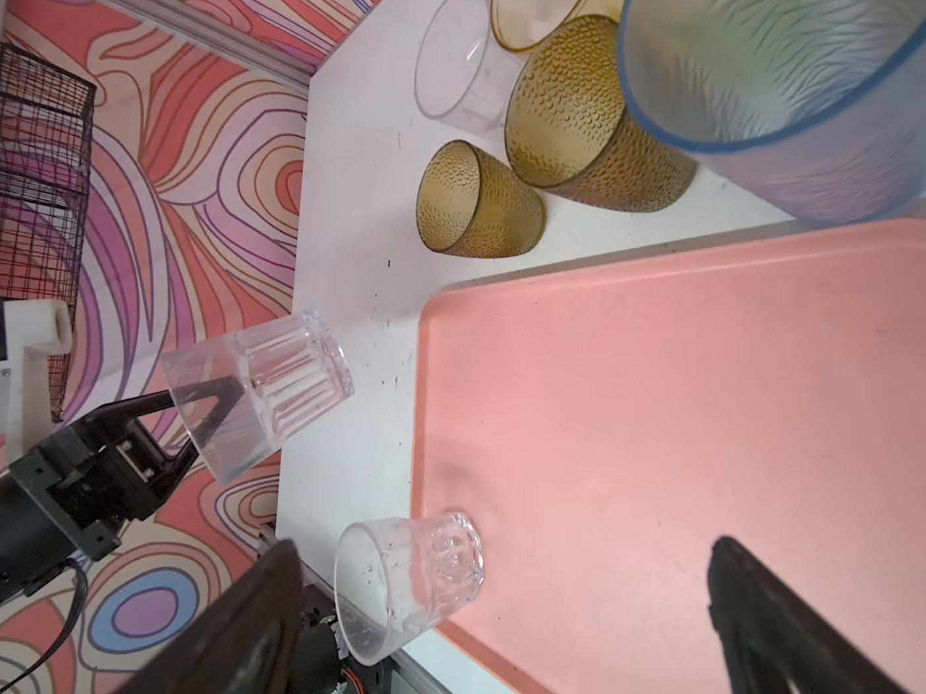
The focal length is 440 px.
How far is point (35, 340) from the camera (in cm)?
25.6
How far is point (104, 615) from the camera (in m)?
0.590
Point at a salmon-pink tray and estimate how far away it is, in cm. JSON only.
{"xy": [781, 392], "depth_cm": 22.2}
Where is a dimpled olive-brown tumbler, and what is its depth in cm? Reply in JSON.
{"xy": [481, 213], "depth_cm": 28.7}
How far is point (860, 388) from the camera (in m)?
0.200
